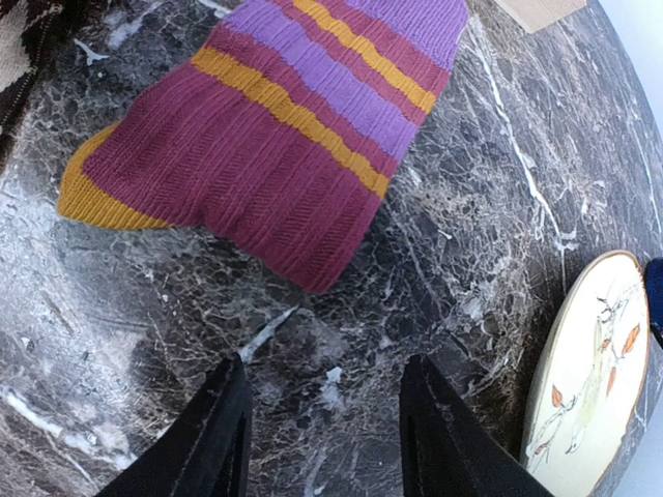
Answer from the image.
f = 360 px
Of the point at (254,425) and the point at (423,148), the one sitting further away is the point at (423,148).
Judging by eye, the point at (367,393) is 5.4 in from the camera.
In the comparison between the point at (443,164) and the point at (58,100), the closer to the camera is the point at (58,100).
The estimated depth of the point at (370,130) from the camera is 4.7 in.
The distance between the lens and the point at (103,465) is 3.8 in.
